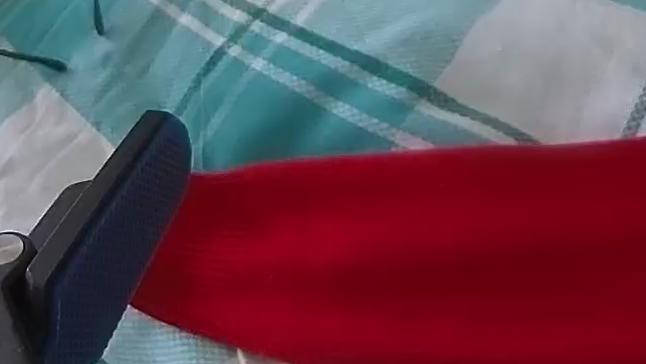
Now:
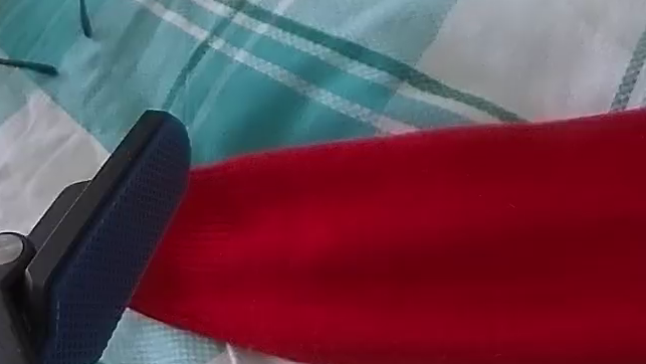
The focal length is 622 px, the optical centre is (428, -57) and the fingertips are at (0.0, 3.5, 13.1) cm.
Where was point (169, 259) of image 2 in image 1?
[172, 261]
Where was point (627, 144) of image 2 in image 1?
[638, 166]
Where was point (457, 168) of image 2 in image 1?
[470, 183]
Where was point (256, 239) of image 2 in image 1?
[269, 247]
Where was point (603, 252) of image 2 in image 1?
[612, 271]
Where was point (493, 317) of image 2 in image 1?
[505, 331]
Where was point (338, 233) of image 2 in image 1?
[352, 244]
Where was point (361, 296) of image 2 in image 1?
[374, 306]
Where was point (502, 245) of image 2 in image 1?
[515, 261]
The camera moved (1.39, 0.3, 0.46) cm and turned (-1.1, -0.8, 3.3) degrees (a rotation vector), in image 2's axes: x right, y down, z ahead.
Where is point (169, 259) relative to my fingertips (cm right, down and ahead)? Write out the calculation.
Same point in image 1: (172, 261)
Lens distortion: too large to triangulate
Depth ≈ 20.2 cm
Right of the camera ≈ -10.0 cm
Down from the camera ≈ 12.1 cm
From the fingertips = (right, down, depth) − fingertips = (-10.0, 12.1, 20.2) − (0.0, 3.5, 13.1) = (-10.0, 8.6, 7.1) cm
Between the fingers? no
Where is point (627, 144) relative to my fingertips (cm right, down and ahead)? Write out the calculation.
Same point in image 1: (638, 166)
Lens distortion: too large to triangulate
Depth ≈ 20.2 cm
Right of the camera ≈ 7.0 cm
Down from the camera ≈ 7.0 cm
From the fingertips = (right, down, depth) − fingertips = (7.0, 7.0, 20.2) − (0.0, 3.5, 13.1) = (7.0, 3.5, 7.1) cm
Between the fingers? no
